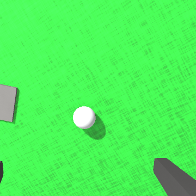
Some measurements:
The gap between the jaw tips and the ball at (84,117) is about 4 inches.
